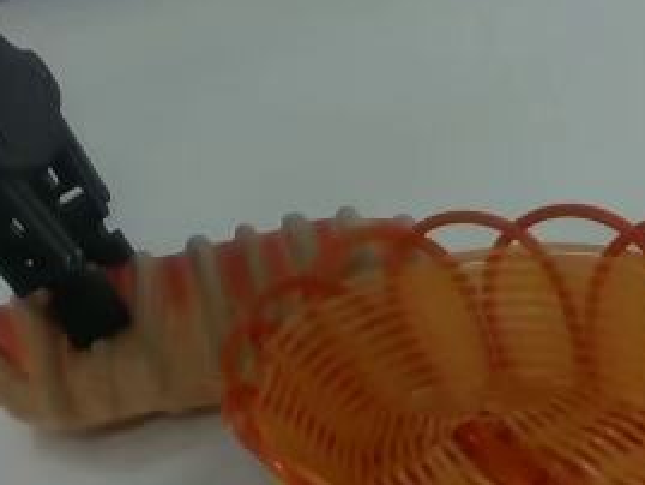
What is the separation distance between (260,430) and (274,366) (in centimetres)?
3.9

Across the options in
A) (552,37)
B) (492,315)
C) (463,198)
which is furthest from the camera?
(552,37)

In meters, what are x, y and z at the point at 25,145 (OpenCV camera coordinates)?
(-0.087, -0.028, 0.424)

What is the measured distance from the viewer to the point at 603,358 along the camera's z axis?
0.409 metres

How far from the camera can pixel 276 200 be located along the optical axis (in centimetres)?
59.5

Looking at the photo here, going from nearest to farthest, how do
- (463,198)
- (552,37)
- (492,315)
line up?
(492,315), (463,198), (552,37)

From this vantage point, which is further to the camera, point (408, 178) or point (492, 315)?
point (408, 178)

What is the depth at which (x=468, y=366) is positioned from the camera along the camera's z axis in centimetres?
42.2

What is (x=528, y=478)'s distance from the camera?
38.2 cm

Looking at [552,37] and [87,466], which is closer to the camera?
[87,466]

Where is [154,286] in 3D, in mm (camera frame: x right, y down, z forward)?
(-52, 14, 448)

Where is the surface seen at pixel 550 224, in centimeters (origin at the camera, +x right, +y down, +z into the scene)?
(8.3, -0.7, 52.7)

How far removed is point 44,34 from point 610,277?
1.773ft

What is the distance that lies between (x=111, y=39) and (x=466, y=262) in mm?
459

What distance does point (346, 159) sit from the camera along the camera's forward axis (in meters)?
0.618

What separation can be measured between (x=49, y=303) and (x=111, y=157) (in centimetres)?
24.0

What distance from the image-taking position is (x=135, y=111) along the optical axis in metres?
0.720

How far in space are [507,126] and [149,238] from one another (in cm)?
15.8

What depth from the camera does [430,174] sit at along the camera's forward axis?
23.19 inches

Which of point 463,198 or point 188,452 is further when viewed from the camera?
point 463,198

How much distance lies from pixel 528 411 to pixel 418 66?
1.053 feet

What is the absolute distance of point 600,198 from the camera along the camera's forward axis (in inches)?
21.27

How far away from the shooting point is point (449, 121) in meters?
0.633
